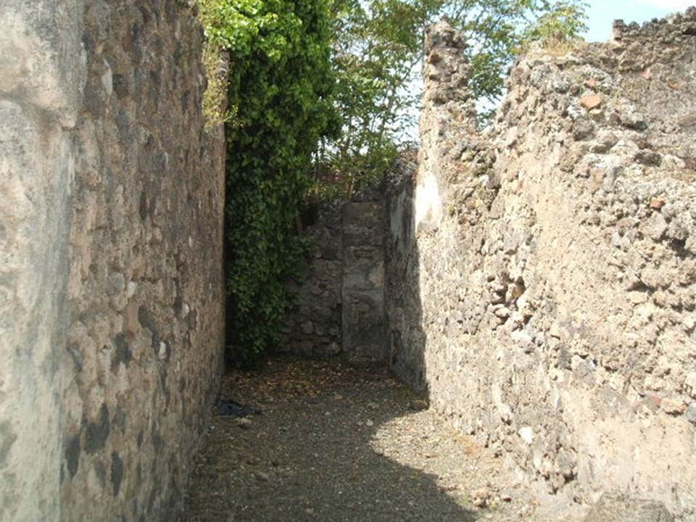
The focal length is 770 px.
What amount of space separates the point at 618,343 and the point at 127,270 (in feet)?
7.41

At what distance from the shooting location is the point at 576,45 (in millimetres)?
6691

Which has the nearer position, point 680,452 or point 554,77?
point 680,452

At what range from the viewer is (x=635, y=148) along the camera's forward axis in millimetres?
3906

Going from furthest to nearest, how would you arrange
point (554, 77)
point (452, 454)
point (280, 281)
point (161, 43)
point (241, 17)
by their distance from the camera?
point (280, 281) > point (241, 17) > point (452, 454) > point (554, 77) > point (161, 43)

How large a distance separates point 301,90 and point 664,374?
19.0 ft

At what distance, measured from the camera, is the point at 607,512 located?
3.33m

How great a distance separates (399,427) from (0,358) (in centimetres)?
477

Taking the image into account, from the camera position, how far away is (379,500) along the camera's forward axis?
4.40 metres

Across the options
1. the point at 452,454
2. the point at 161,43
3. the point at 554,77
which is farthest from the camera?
the point at 452,454

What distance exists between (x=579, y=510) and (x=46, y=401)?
9.58ft

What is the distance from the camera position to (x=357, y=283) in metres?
9.98

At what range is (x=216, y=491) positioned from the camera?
14.4 feet

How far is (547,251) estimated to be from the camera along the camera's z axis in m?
4.52

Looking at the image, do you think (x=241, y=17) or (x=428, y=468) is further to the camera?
(x=241, y=17)

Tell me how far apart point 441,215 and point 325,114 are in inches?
103

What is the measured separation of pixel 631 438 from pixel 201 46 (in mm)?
3690

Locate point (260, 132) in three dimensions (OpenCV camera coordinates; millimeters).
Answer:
(-924, -1360, 8125)

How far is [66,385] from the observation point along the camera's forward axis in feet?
7.02

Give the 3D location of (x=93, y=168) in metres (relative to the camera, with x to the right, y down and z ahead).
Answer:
(-0.78, -0.28, 2.36)

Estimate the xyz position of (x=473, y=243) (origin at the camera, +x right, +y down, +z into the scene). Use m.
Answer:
(0.97, -0.13, 5.94)

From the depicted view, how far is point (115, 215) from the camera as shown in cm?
267

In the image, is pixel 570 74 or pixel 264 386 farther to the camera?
pixel 264 386
